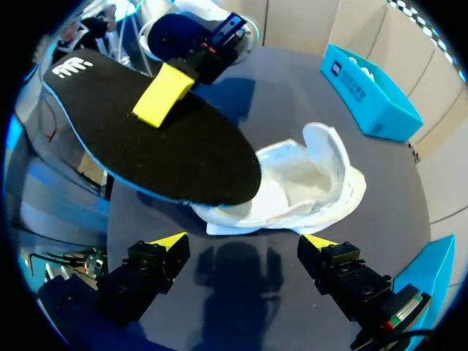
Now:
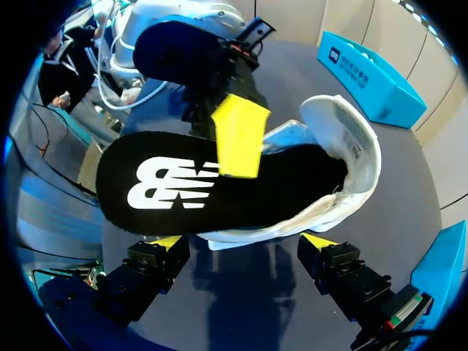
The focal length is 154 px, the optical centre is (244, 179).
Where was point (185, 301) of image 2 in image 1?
[185, 293]
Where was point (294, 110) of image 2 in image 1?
[291, 124]
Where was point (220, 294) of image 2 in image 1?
[216, 287]
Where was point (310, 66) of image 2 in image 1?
[311, 79]
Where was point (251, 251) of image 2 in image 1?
[245, 250]
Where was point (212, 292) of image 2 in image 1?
[209, 285]
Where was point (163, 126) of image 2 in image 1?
hidden
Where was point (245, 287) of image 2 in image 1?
[239, 282]
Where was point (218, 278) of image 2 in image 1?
[215, 272]
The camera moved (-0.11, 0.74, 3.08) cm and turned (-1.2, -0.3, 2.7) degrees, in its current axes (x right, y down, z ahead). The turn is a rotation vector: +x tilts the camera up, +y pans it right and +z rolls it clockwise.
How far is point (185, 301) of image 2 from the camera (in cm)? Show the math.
Match in image 1: (185, 293)
Lens distortion: too large to triangulate
Depth by eye: about 15.7 cm
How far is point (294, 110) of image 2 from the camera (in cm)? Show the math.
Match in image 1: (291, 124)
Lens distortion: too large to triangulate
Depth by eye: about 28.6 cm
